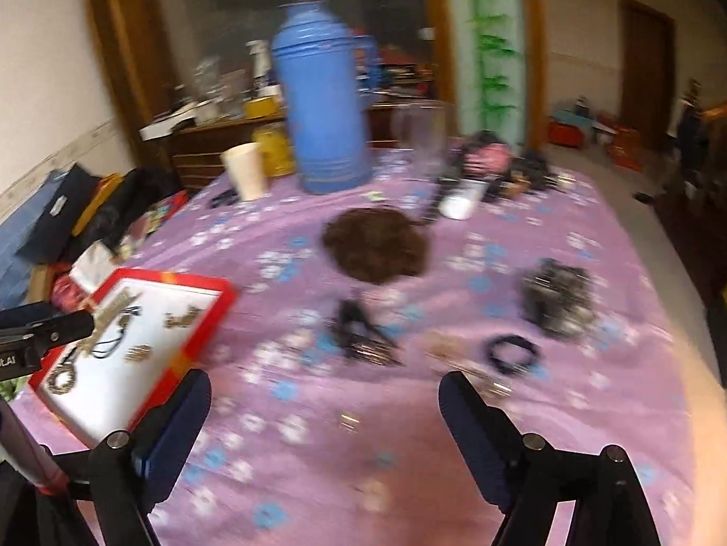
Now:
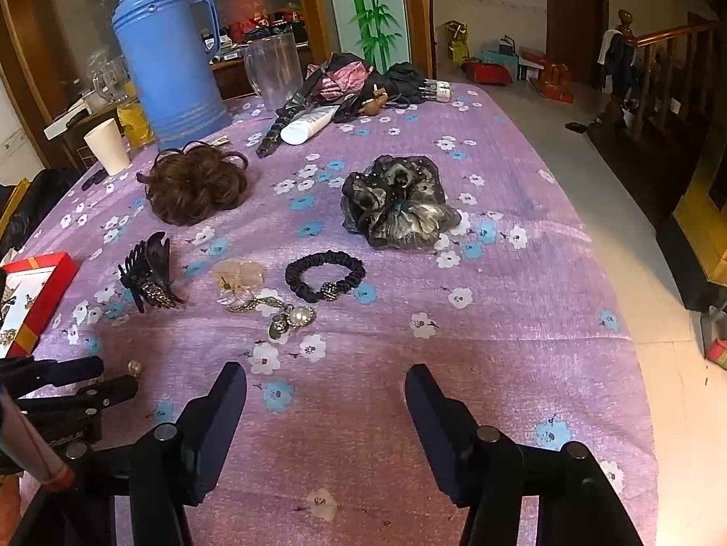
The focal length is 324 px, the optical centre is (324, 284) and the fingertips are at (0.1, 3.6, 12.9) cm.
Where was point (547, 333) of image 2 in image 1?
[647, 409]
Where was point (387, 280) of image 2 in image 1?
[554, 363]
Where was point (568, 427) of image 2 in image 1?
[653, 471]
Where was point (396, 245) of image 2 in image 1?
[557, 335]
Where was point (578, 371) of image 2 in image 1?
[661, 435]
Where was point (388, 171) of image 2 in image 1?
[558, 276]
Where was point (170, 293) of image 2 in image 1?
[388, 353]
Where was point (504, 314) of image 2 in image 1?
[625, 395]
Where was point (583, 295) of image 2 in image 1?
[667, 383]
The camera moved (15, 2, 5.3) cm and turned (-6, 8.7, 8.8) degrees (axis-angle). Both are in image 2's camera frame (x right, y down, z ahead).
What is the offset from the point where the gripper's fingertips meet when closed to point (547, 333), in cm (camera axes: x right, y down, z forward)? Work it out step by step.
Match in image 1: (647, 409)
Lens distortion: too large to triangulate
Depth by eye ≈ 18.4 cm
Right of the camera ≈ 15.4 cm
Down from the camera ≈ 3.4 cm
Offset = (right, down, depth) - fingertips = (15.4, 3.4, 18.4) - (0.1, 3.6, 12.9) = (15.3, -0.2, 5.5) cm
Between the fingers? no
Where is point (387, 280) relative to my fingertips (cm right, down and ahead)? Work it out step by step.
Match in image 1: (554, 363)
Lens distortion: too large to triangulate
Depth by eye ≈ 24.4 cm
Right of the camera = (x - centre x) × depth / focal length = (387 - 324) × 24.4 / 324 = 4.7 cm
Down from the camera = (y - centre y) × depth / focal length = (280 - 284) × 24.4 / 324 = -0.3 cm
Offset = (right, down, depth) - fingertips = (4.7, -0.3, 24.4) - (0.1, 3.6, 12.9) = (4.6, -3.9, 11.5) cm
Between the fingers? no
